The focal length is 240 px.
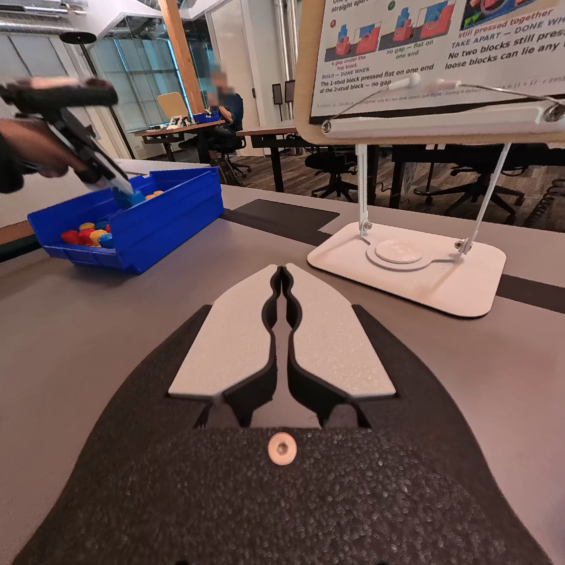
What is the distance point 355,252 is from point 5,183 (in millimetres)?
504

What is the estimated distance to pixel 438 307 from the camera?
251 mm

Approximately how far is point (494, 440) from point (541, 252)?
0.931 feet

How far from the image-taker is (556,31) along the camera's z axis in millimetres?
164

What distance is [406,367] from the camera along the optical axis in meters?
0.071

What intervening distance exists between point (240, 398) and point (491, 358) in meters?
0.238

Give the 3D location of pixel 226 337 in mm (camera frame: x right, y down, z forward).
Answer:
(-19, 19, 81)

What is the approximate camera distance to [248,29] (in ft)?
13.031

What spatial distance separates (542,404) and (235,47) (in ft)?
20.359

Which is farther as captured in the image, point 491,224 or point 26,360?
point 491,224

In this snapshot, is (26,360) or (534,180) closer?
(26,360)

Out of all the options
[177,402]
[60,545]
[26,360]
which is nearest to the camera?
[60,545]

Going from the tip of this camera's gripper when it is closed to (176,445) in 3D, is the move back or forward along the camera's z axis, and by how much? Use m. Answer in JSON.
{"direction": "back", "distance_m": 0.094}

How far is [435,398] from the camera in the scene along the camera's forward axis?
63mm

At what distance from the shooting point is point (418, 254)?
321 mm

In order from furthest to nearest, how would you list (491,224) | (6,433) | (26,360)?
(491,224) > (26,360) > (6,433)

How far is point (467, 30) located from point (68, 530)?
13.68 inches

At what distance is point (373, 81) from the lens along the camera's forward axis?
248 millimetres

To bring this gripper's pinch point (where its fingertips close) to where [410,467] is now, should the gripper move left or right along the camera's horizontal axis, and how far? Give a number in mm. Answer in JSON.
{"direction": "right", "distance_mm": 25}

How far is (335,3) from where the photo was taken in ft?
0.837

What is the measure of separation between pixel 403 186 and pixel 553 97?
2209 mm

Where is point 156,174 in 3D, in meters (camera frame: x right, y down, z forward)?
(-0.314, -0.270, 0.594)

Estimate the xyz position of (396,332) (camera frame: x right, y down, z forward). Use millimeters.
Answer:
(115, 50, 238)

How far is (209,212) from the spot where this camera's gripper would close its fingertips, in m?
0.443

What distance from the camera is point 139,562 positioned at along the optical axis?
3.7 centimetres

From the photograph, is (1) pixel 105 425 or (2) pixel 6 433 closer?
(1) pixel 105 425

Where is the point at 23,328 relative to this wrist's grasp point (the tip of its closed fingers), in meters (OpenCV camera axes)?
(-0.351, 0.071, 0.177)
